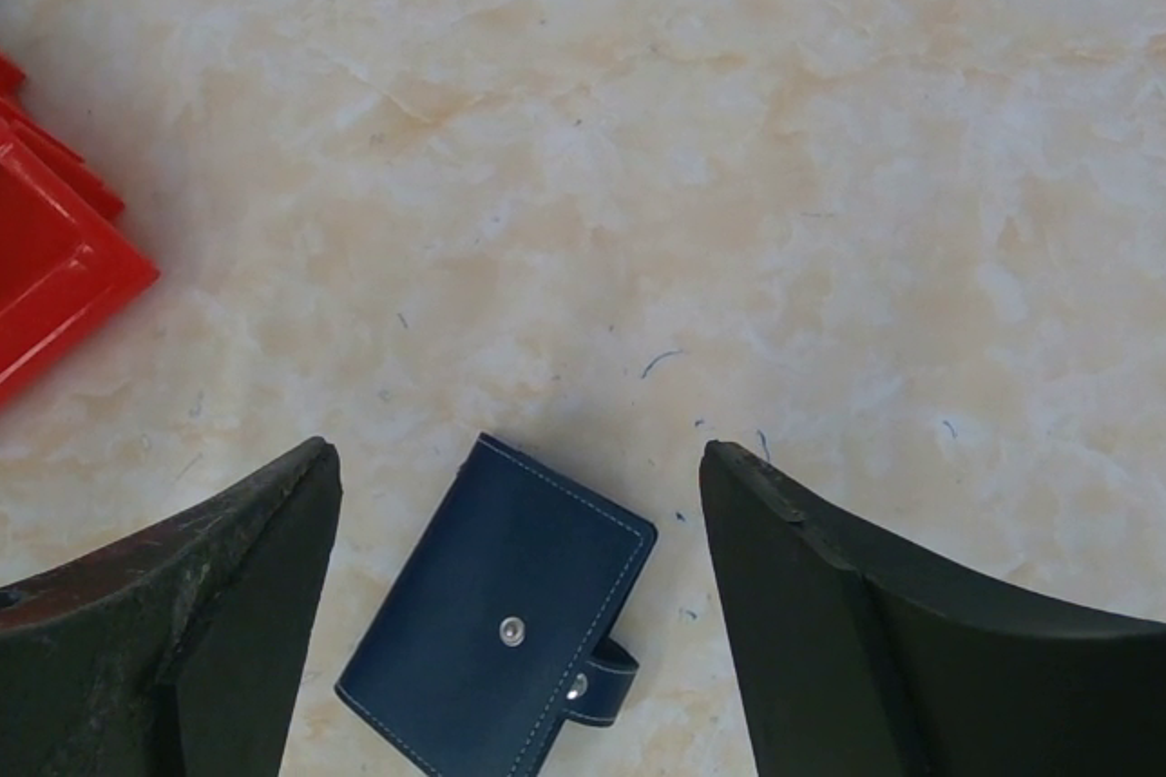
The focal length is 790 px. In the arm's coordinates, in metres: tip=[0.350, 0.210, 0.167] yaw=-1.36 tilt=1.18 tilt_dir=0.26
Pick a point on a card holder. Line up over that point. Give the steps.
Card holder: pixel (487, 660)
Spot straight below the gripper: (570, 516)
Offset right in the picture ≈ -0.028 m
Offset up in the picture ≈ -0.046 m
Picture right, in the arm's axes = (cos(yaw), sin(yaw)) = (cos(-1.36), sin(-1.36)) = (0.209, -0.978)
Picture up, in the arm's axes = (-sin(yaw), cos(yaw)) = (0.978, 0.209)
Move = offset right × picture right + offset up × picture up = -0.028 × (0.209, -0.978) + (-0.046) × (0.978, 0.209) = (-0.051, 0.018) m
Target = tip + move = (0.350, 0.210) + (-0.051, 0.018) = (0.299, 0.228) m
Length of the move = √((-0.051)² + 0.018²) = 0.054 m
Lined up to begin with (within 0.02 m)? 0.054 ≥ 0.02, so no
